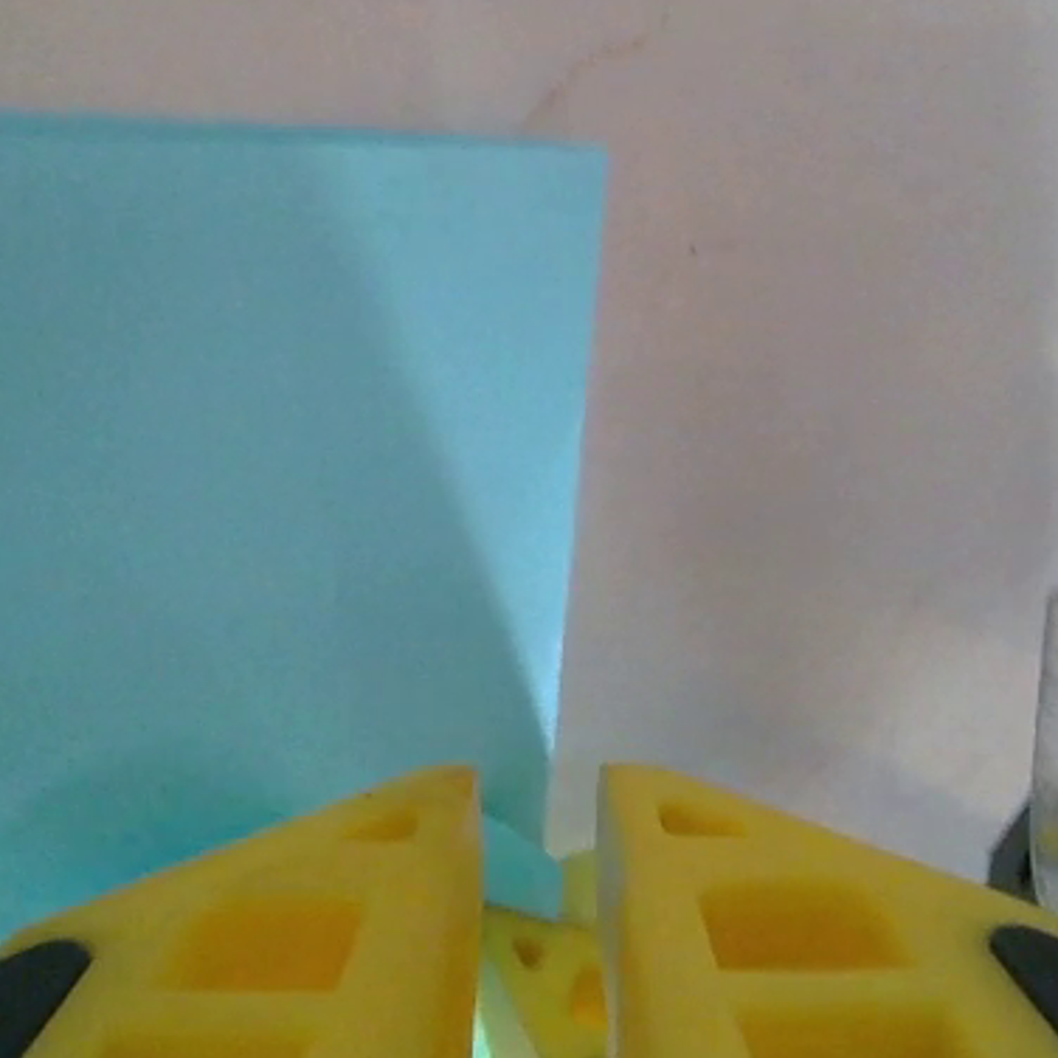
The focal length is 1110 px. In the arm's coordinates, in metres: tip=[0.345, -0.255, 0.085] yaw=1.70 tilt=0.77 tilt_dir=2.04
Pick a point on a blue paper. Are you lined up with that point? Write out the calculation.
Blue paper: at (209, 409)
Where the gripper would land if lowered vertically: (189, 604)
Gap right in the picture ≈ 0.005 m
Gap up in the picture ≈ 0.026 m
Picture right, in the arm's axes = (cos(yaw), sin(yaw)) = (cos(1.70), sin(1.70)) = (-0.129, 0.992)
Picture up, in the arm's axes = (-sin(yaw), cos(yaw)) = (-0.992, -0.129)
Move = gap right × picture right + gap up × picture up = 0.005 × (-0.129, 0.992) + 0.026 × (-0.992, -0.129) = (-0.026, 0.002) m
Goal = tip + move = (0.345, -0.255) + (-0.026, 0.002) = (0.319, -0.253) m
Distance to move = √((-0.026)² + 0.002²) = 0.026 m
Lined up (within 0.02 m)? 0.026 ≥ 0.02, so no
